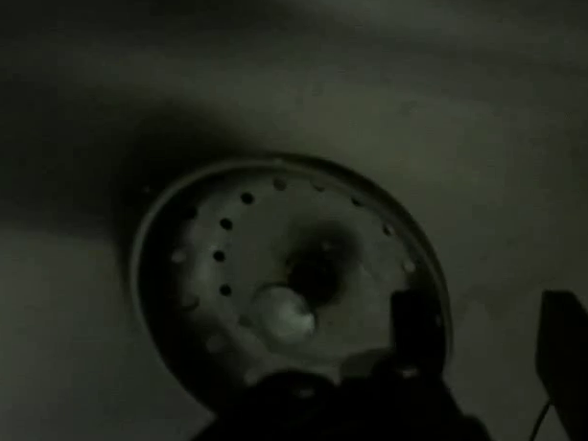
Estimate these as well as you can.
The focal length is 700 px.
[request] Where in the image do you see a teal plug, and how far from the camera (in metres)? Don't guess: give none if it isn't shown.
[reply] none
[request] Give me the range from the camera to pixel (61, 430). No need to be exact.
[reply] 0.19 m
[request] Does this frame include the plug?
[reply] Yes
